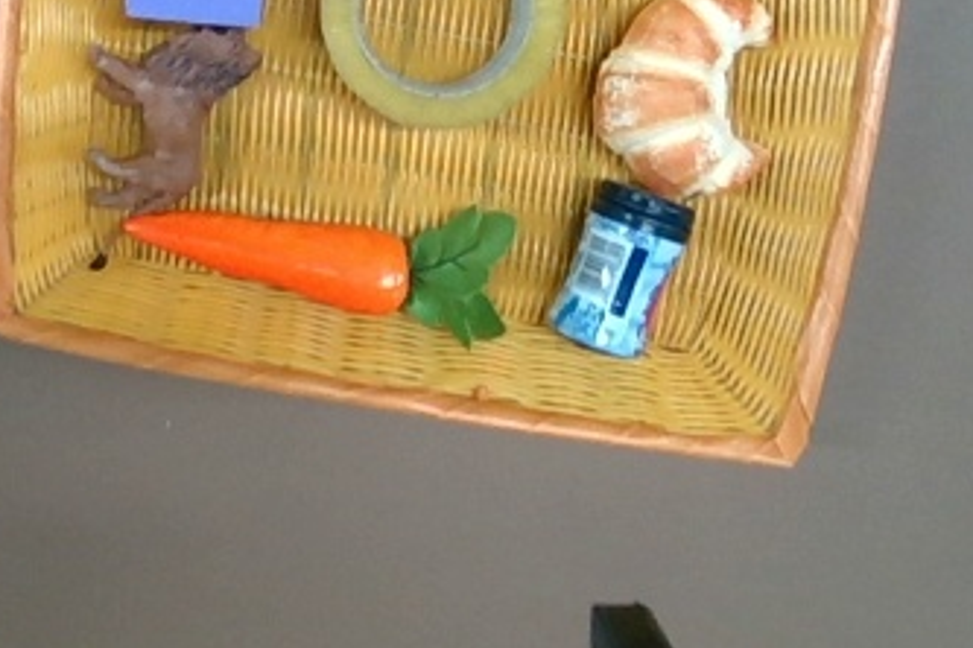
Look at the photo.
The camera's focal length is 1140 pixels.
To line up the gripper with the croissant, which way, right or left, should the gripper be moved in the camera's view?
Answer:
right
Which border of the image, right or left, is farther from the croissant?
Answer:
left
